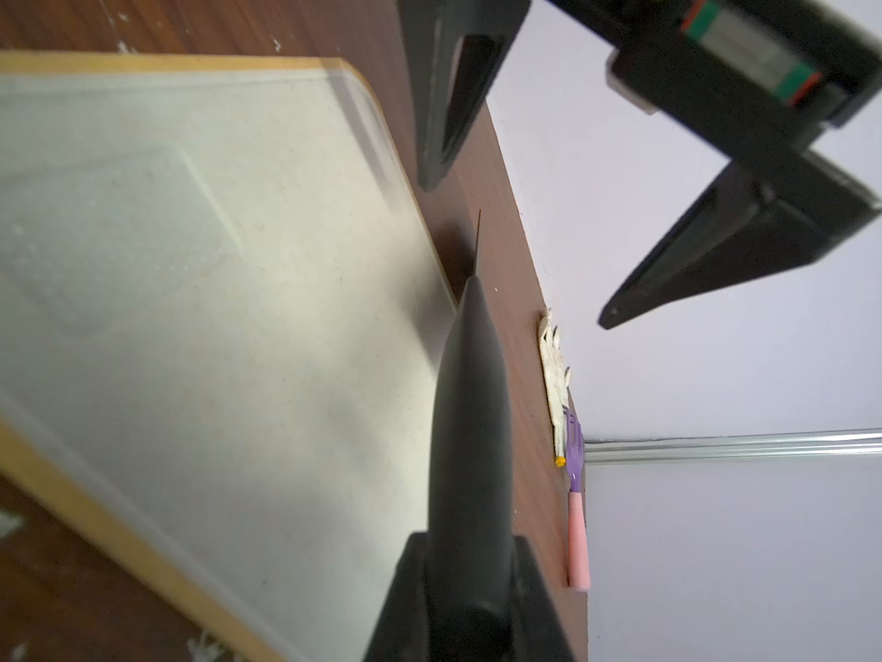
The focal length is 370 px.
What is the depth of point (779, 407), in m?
0.68
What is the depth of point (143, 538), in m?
0.09
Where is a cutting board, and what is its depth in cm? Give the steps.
Position in the image: (182, 302)
Edges: (171, 601), (184, 57)
Size in the image = sqrt((184 - 171)^2 + (601 - 57)^2) = 544 px
Actual size: about 14.9 cm
Distance = focal length * actual size / size in the image = 370 * 14.9 / 544 = 10.1 cm
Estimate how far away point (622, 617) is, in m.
0.61
